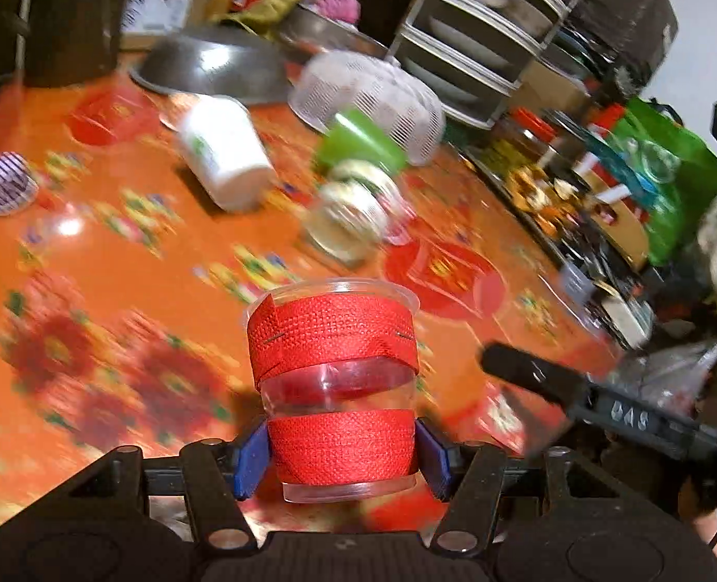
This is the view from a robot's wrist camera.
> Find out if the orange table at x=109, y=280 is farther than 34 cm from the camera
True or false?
false
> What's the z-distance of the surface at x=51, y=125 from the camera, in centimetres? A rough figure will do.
Around 30 cm.
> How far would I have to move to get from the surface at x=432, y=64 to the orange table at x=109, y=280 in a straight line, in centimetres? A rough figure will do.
Best guess: 65 cm.
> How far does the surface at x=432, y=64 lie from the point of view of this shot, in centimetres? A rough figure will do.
62 cm or so.
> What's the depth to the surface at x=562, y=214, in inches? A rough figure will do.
That's 23 in.
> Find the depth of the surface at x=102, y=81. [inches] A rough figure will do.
I'd say 15 in.
